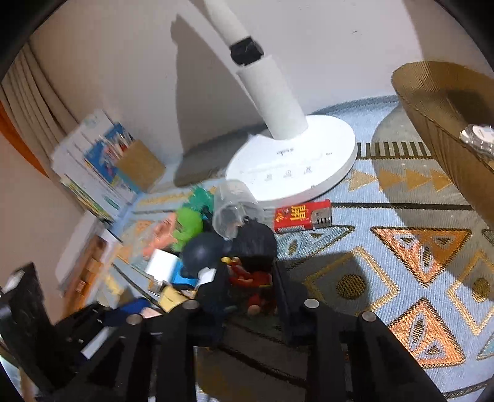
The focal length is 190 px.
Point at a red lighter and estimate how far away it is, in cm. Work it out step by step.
Position in the image: (303, 216)
Opposite edges: (300, 204), (304, 230)
Span in the image = √((304 - 300)² + (230 - 204)²) = 26 px
Physical span ≈ 2.1 cm
Distance from the camera = focal length · physical span / span in the image = 190 · 2.1 / 26 = 15.3 cm
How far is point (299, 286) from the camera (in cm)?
8.7
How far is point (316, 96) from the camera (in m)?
0.218
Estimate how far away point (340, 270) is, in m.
0.112
